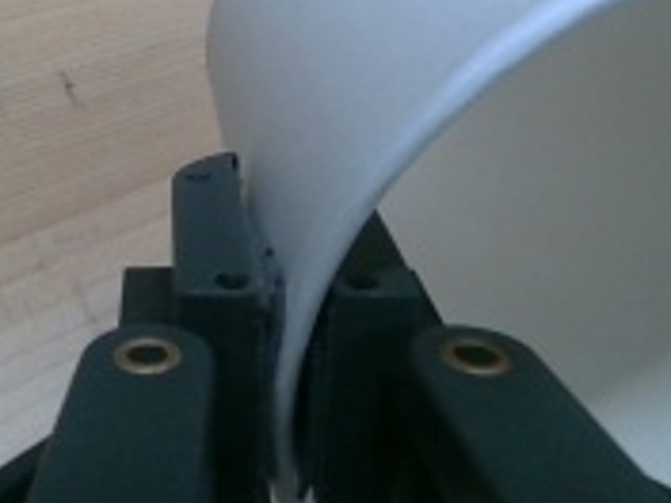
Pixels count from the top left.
The actual distance between pixel (264, 329) and pixel (40, 173) is close to 160 millimetres.
Of pixel (1, 447) and pixel (493, 405), the shallower in depth is pixel (493, 405).
Measured from the camera, the farther of pixel (417, 394) and pixel (40, 173) is pixel (40, 173).
The camera is separated from pixel (444, 356) by 77 millimetres.
The camera is separated from pixel (264, 329) by 84 millimetres.
Pixel (310, 405) lies at roughly 86 millimetres from the camera.
The direct distance between pixel (1, 447) and pixel (493, 405) works out to 151 millimetres.
